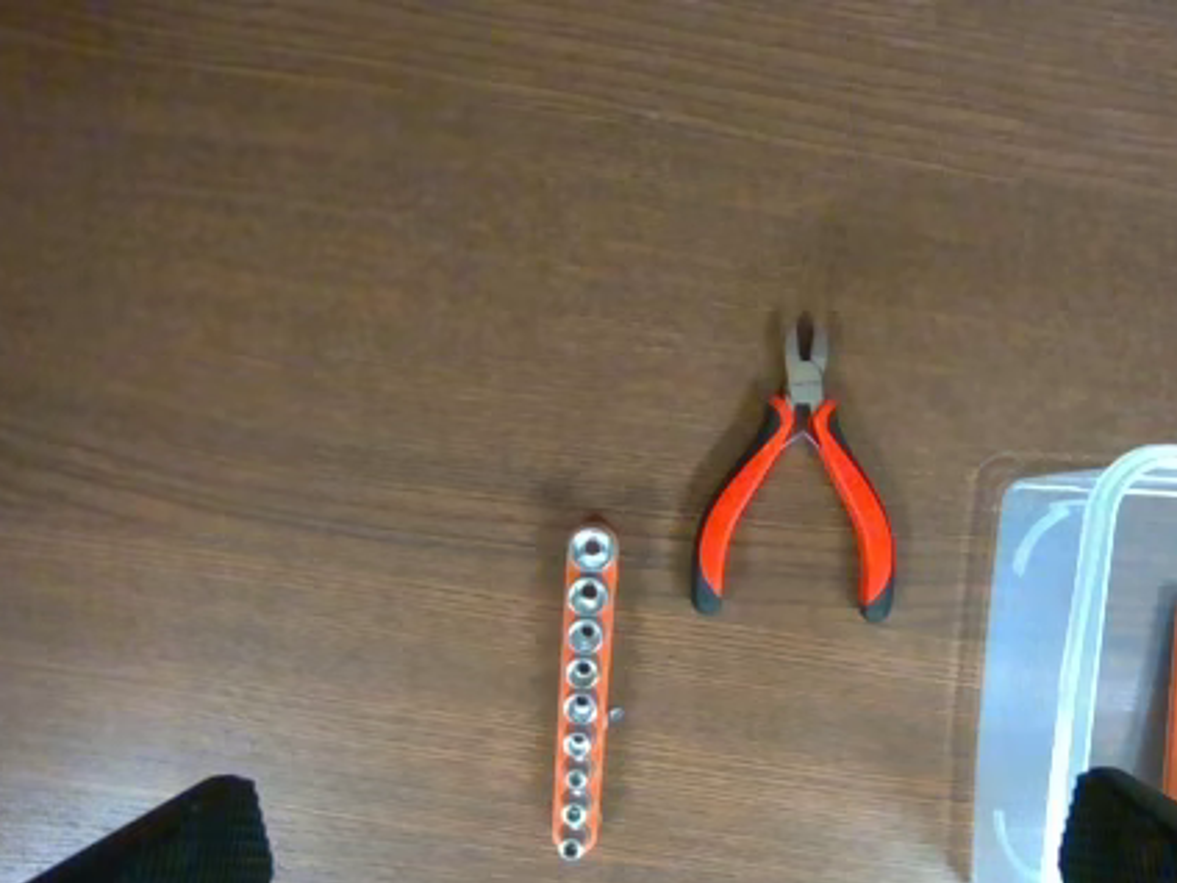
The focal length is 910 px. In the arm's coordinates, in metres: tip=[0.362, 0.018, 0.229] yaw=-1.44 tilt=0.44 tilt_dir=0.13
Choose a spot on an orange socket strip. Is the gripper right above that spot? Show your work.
Orange socket strip: pixel (592, 556)
Going straight down, the gripper lands at: (665, 580)
Gap right in the picture: about -0.026 m
Gap up in the picture: about 0.010 m
Picture right, in the arm's axes = (cos(yaw), sin(yaw)) = (cos(-1.44), sin(-1.44)) = (0.130, -0.991)
Picture up, in the arm's axes = (-sin(yaw), cos(yaw)) = (0.991, 0.130)
Move = gap right * picture right + gap up * picture up = -0.026 * (0.130, -0.991) + 0.010 * (0.991, 0.130) = (0.007, 0.027) m
Target = tip + move = (0.362, 0.018) + (0.007, 0.027) = (0.369, 0.045) m
Distance to move = sqrt(0.007^2 + 0.027^2) = 0.028 m
Lined up (within 0.02 m)? 0.028 >= 0.02, so no
